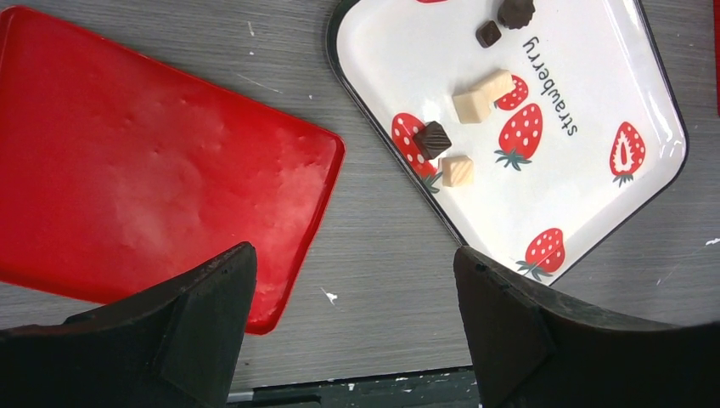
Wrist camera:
Input: Before I do anything, I need to know how wide the chocolate at (430,139) is.
Output: Around 2.7 cm across.
Input: How far does the chocolate at (430,139) lie from the point of view of this shot?
Output: It's about 32.5 cm away.
Input: Estimate the true distance between the strawberry tray at (576,149) and the chocolate at (430,139).
Output: 17.0 cm or so.
Input: Distance of the strawberry tray at (576,149) from the lens?
Output: Looks like 37.8 cm.
